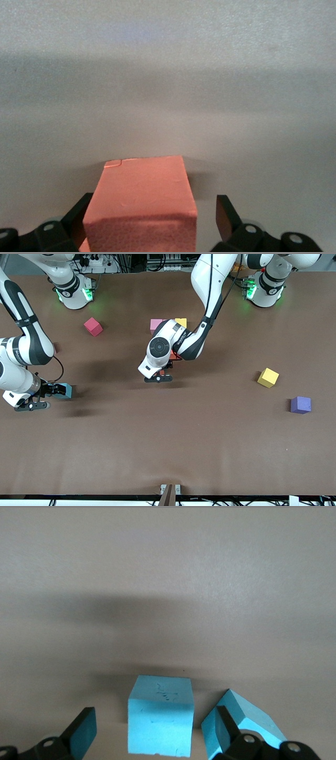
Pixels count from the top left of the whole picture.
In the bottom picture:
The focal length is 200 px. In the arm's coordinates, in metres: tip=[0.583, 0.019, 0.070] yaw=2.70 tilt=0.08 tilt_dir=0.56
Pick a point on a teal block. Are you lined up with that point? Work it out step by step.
Teal block: pixel (160, 720)
Where the gripper would land: (161, 680)
Error right in the image ≈ 0.001 m
Error up in the image ≈ -0.026 m
Image right, in the arm's axes = (cos(yaw), sin(yaw)) = (cos(2.70), sin(2.70)) = (-0.904, 0.427)
Image up, in the arm's axes = (-sin(yaw), cos(yaw)) = (-0.427, -0.904)
Move = error right * image right + error up * image up = 0.001 * (-0.904, 0.427) + (-0.026) * (-0.427, -0.904) = (0.010, 0.024) m
Goal = tip + move = (0.583, 0.019) + (0.010, 0.024) = (0.593, 0.043) m
Distance to move = sqrt(0.010^2 + 0.024^2) = 0.026 m
Lined up (within 0.02 m)? 0.026 >= 0.02, so no
